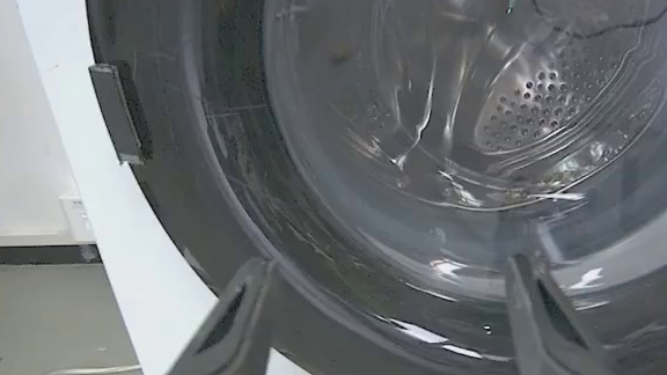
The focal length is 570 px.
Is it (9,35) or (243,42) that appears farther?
(9,35)

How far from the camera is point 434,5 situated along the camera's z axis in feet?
1.250

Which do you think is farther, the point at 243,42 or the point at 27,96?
the point at 27,96

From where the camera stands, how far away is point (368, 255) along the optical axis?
410mm

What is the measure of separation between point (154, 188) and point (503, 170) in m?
0.243

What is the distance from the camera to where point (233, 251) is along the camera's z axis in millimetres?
387

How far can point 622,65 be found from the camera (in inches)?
14.57

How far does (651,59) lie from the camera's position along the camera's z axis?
1.192 feet

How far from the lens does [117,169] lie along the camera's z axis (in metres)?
0.414

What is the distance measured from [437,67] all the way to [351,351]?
0.212 meters

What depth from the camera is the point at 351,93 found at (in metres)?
0.404

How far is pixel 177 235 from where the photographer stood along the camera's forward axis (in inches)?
15.36

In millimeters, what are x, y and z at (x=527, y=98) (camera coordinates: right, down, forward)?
(136, -62, 394)

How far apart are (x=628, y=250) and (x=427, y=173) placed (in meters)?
0.159

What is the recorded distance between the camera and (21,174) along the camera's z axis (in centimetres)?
113.3

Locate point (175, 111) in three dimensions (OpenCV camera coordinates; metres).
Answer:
(-0.095, -0.045, 0.364)

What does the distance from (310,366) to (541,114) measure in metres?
0.250

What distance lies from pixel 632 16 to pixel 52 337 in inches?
38.60

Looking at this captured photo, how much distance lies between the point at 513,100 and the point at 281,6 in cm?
16.8

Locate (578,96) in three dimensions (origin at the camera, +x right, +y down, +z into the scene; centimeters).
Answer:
(17.0, -6.4, 38.5)

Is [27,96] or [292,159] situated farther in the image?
[27,96]
